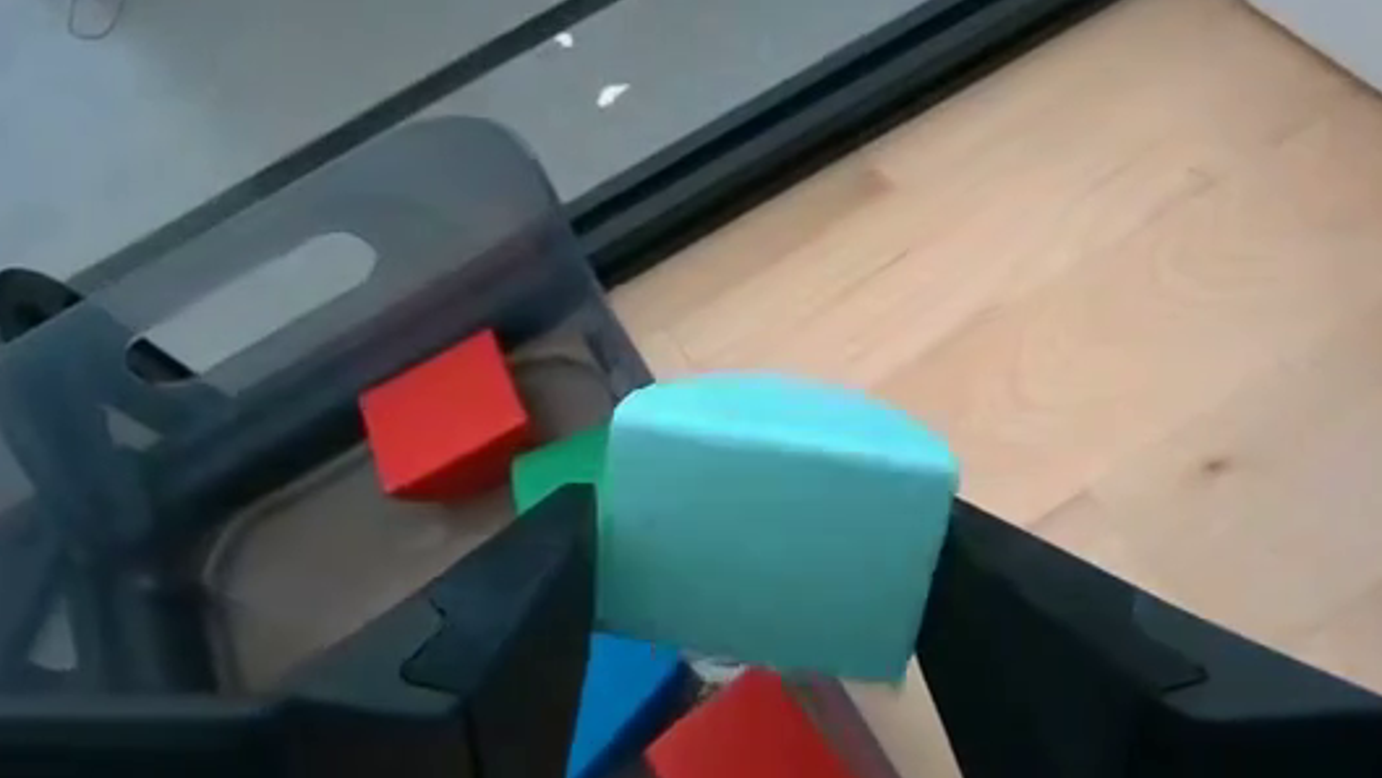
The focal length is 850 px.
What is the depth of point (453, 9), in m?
1.59
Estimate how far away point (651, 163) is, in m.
0.23
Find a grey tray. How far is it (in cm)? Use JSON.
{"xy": [131, 432], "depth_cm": 19.5}
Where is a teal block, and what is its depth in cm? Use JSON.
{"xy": [774, 497], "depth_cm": 9.2}
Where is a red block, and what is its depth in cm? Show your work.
Position in the image: (448, 411)
Endpoints: (374, 455), (519, 397)
Span in the image = sqrt((519 - 374)^2 + (455 - 397)^2) = 156 px
Real span ≈ 3.9 cm
Depth = focal length * real span / span in the image = 850 * 3.9 / 156 = 21.2 cm
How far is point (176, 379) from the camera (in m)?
0.19
